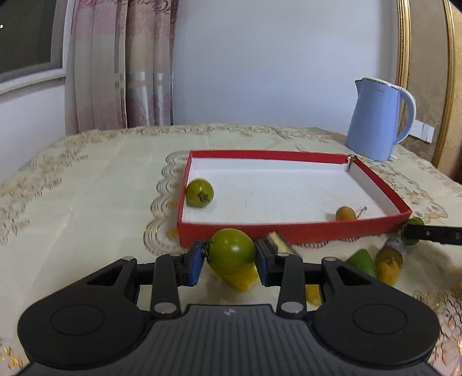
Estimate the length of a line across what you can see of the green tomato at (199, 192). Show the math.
Actual size ≈ 3.4 cm
Edges: (199, 178), (199, 207)
Apparent size = 207 - 178 = 29 px
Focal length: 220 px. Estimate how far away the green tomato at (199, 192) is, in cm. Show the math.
Depth = focal length * actual size / apparent size = 220 * 3.4 / 29 = 25.8 cm
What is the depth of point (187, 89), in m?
1.19
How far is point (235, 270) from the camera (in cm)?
13.2
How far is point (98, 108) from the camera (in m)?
0.68
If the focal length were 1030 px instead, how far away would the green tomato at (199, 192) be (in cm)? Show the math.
Depth = focal length * actual size / apparent size = 1030 * 3.4 / 29 = 120.8 cm
